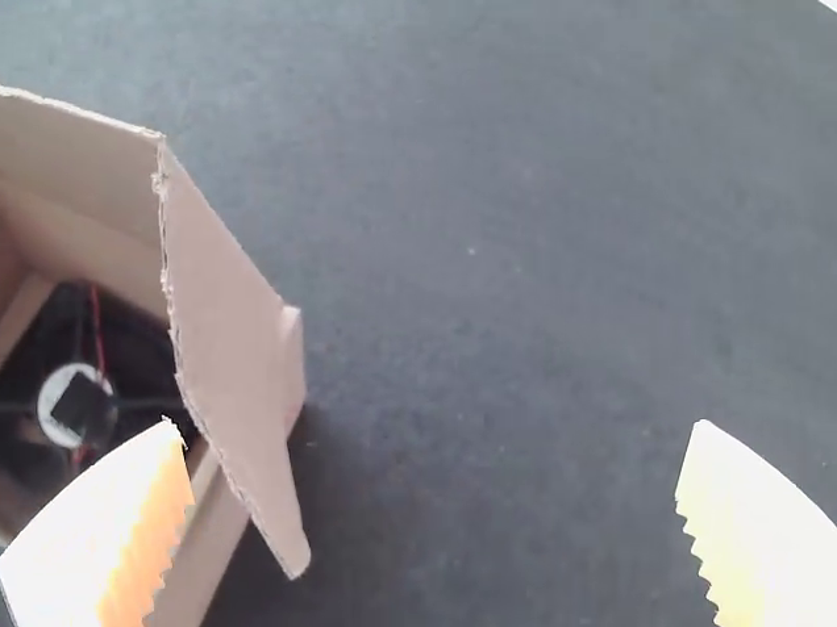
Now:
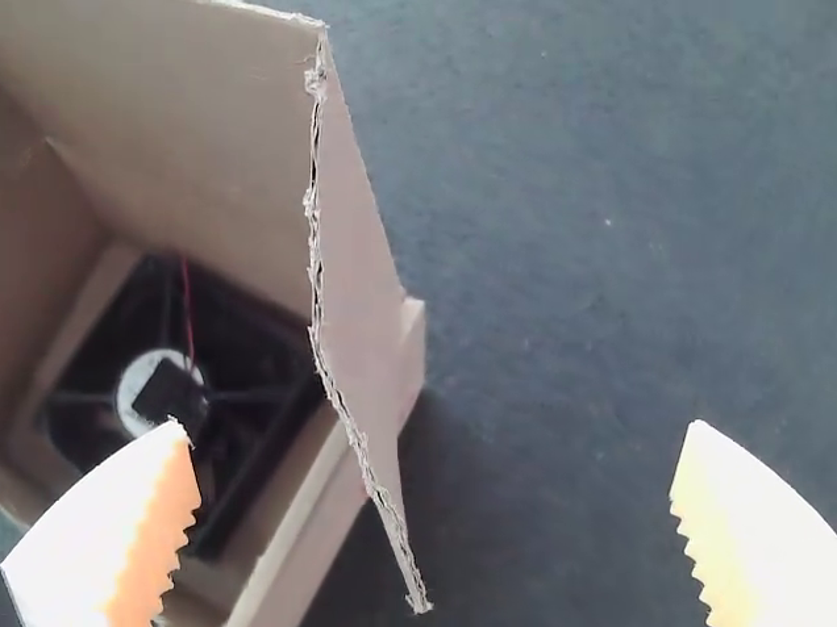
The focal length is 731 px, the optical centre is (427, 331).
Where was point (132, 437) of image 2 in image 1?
[50, 443]
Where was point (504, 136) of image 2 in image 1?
[377, 174]
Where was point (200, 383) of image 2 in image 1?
[110, 393]
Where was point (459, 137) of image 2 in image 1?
[337, 176]
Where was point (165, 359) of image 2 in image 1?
[78, 373]
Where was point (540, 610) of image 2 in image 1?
[425, 598]
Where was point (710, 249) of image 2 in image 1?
[569, 271]
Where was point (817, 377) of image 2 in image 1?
[678, 384]
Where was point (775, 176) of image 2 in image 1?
[635, 204]
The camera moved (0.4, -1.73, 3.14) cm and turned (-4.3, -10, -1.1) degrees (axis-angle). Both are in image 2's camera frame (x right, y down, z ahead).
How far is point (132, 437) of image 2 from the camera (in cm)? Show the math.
Match in image 1: (50, 443)
Lens distortion: too large to triangulate
Depth by eye ≈ 26.2 cm
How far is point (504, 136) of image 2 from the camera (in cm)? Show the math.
Match in image 1: (377, 174)
Lens distortion: too large to triangulate
Depth by eye ≈ 35.0 cm
